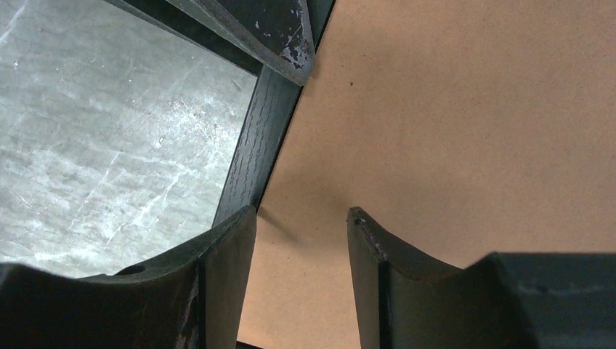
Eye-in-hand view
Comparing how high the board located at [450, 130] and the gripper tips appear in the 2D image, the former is higher.
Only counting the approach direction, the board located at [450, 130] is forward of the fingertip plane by 2.6 cm.
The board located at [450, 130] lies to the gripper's right.
